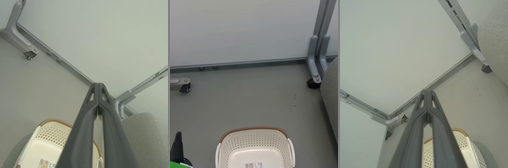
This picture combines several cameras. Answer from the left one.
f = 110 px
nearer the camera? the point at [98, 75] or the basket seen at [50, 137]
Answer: The basket seen at [50, 137].
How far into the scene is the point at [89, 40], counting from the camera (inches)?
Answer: Around 29in.
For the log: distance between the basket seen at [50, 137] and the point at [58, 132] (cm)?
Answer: Around 5cm.
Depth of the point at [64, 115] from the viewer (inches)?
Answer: Around 26in.
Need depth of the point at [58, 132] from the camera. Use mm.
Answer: Around 485mm.
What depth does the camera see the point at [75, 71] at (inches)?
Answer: Around 39in.
